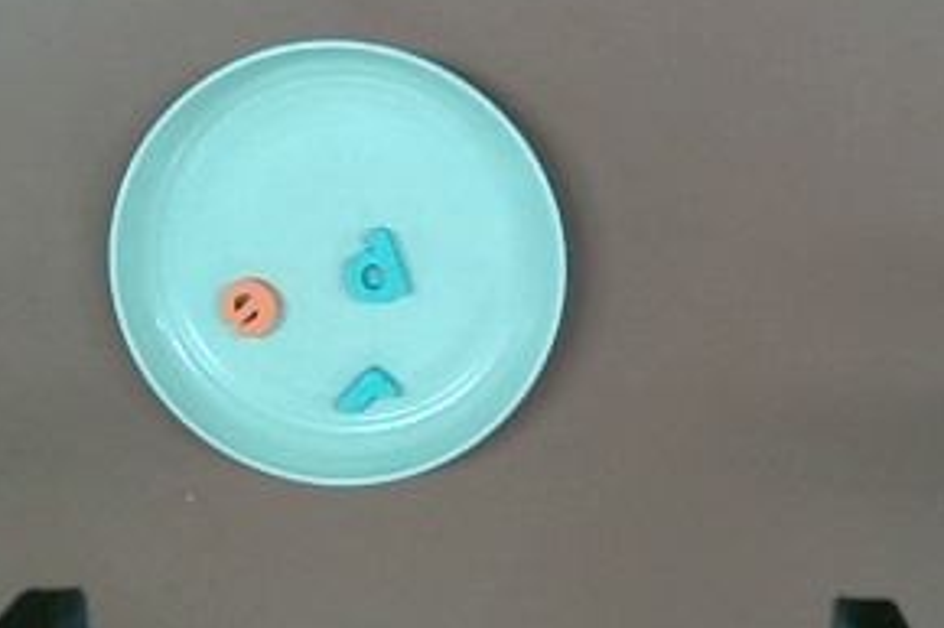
Query: Would the mint-green plate make it through a 0.08 metres-wide passage? Write 1 for yes and 0 for no.
Result: 0
